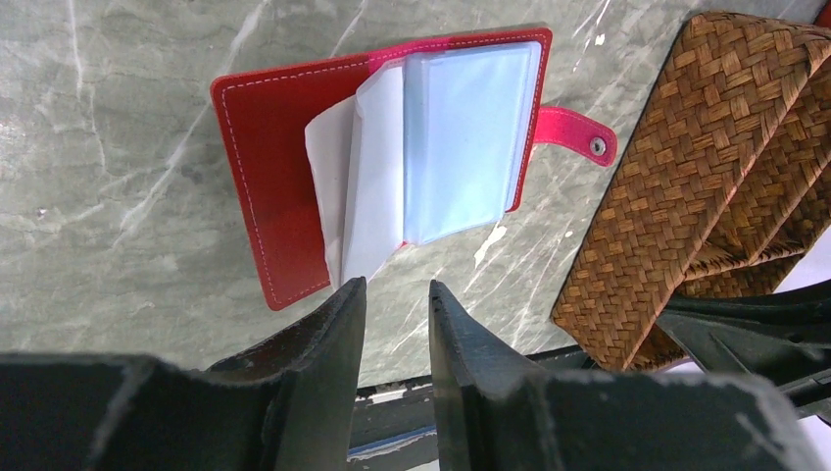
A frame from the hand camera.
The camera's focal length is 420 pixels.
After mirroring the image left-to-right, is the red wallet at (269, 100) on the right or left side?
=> right
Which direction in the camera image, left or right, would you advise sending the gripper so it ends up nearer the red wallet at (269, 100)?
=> left
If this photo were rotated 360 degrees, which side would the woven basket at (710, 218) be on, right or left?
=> right
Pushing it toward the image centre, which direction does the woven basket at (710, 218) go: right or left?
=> left
